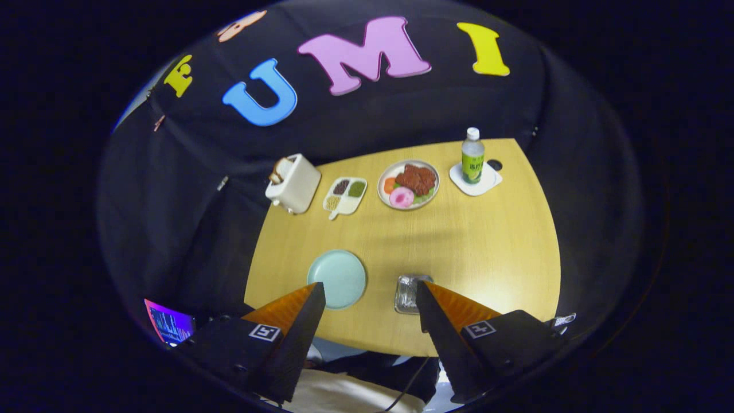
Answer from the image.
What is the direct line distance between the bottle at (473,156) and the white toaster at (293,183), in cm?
Estimated: 61 cm.
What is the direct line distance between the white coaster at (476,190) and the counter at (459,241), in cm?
Estimated: 18 cm.
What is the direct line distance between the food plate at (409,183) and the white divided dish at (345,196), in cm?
Estimated: 24 cm.
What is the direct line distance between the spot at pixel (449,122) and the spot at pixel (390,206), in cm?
Estimated: 46 cm.
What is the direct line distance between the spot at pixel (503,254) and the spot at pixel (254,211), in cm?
Estimated: 135 cm.
